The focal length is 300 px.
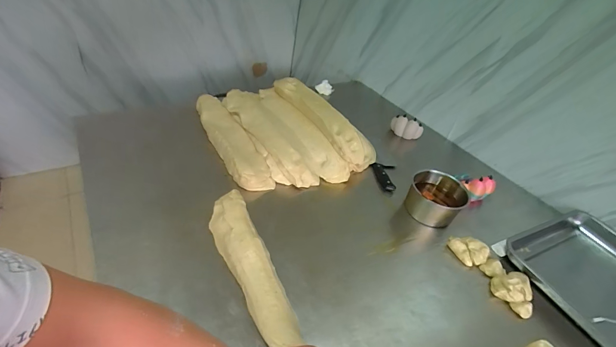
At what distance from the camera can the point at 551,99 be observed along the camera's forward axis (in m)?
0.94

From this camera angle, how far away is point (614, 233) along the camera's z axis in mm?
885

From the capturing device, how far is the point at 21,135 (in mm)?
1373

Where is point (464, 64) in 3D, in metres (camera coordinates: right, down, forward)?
(0.608, -0.423, 1.161)

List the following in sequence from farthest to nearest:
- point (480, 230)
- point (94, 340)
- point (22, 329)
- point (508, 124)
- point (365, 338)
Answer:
1. point (508, 124)
2. point (480, 230)
3. point (365, 338)
4. point (94, 340)
5. point (22, 329)

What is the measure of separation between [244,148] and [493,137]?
0.94m

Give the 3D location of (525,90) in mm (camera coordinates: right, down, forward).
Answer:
(728, -278, 1005)

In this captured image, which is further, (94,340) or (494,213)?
(494,213)

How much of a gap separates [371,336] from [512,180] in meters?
0.88

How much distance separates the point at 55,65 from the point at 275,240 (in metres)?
1.24

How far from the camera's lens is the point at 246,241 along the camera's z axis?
656 mm

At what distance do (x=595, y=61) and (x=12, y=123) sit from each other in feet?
7.02

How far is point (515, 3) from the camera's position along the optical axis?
0.92m

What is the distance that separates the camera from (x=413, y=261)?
764 millimetres

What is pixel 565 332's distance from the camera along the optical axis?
650 mm

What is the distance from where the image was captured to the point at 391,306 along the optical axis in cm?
64.9

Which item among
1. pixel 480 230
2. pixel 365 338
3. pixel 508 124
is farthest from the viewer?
pixel 508 124

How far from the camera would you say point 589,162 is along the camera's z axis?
904 millimetres

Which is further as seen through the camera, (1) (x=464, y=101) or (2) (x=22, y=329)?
(1) (x=464, y=101)

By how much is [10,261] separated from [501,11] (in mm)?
1279

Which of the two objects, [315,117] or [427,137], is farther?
[427,137]

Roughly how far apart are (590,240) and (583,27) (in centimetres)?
62.1

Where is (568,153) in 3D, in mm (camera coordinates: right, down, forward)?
(824, -63, 949)
